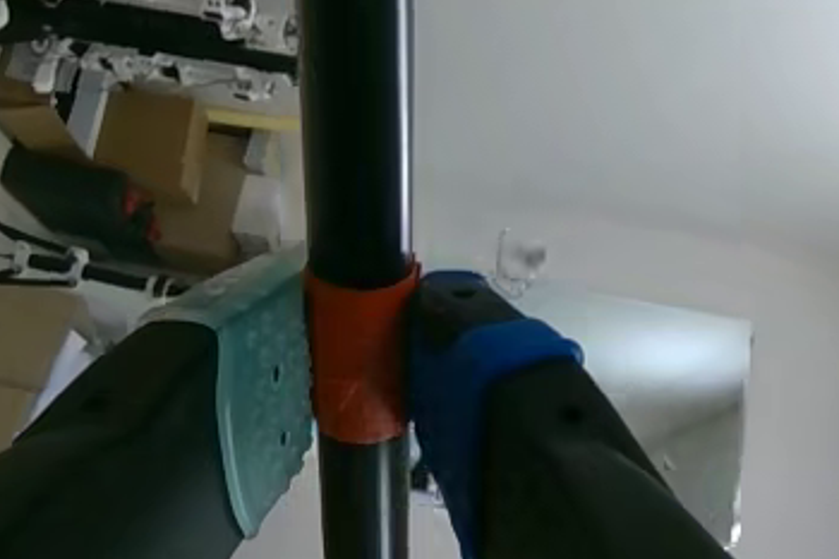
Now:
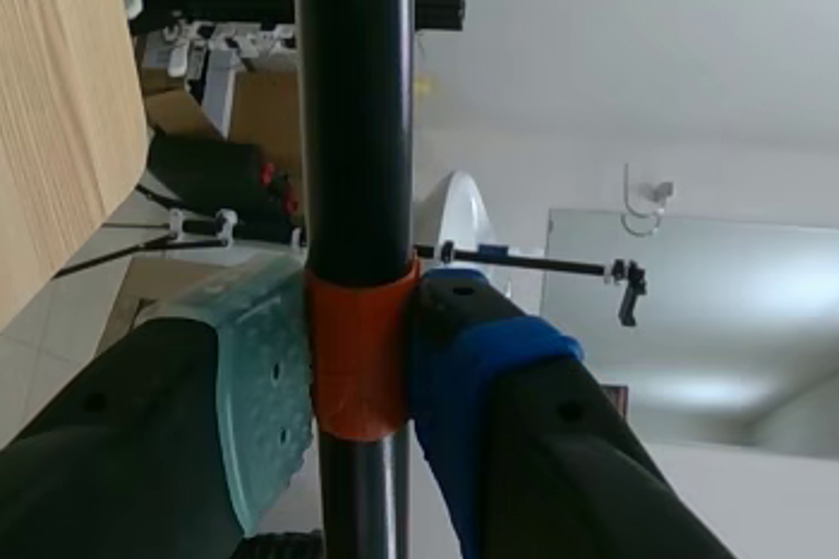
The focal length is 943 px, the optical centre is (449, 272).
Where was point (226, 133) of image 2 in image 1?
[92, 155]
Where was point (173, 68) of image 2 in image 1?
[39, 83]
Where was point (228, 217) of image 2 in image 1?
[79, 256]
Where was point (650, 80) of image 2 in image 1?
[533, 148]
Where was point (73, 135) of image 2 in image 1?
out of view
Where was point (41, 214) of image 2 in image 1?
out of view
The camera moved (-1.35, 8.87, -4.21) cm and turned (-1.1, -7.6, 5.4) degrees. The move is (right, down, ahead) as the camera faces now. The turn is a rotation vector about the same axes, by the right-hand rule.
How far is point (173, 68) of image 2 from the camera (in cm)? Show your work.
Same point in image 1: (39, 83)
Lens distortion: small
With the camera's turn undone = (39, 83) rotated by (1.1, 7.6, -5.4) degrees = (163, 106)
Disparity in y = 106 − 68 = 38 px
Pixels from centre = 106 − 272 = -166 px
Depth = (focal length × move down − pixels from centre × move ahead) / disparity = (943 × 8.87 − (-166) × (-4.21)) / 38 = (8364.41 − 698.86) / 38 = 7665.55 / 38 = 201.7 cm
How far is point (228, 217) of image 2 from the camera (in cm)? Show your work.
Same point in image 1: (79, 256)
Lens distortion: small
With the camera's turn undone = (79, 256) rotated by (1.1, 7.6, -5.4) degrees = (216, 267)
Disparity in y = 267 − 217 = 50 px
Pixels from centre = 267 − 272 = -5 px
Depth = (focal length × move down − pixels from centre × move ahead) / disparity = (943 × 8.87 − (-5) × (-4.21)) / 50 = (8364.41 − 21.05) / 50 = 8343.36 / 50 = 166.9 cm
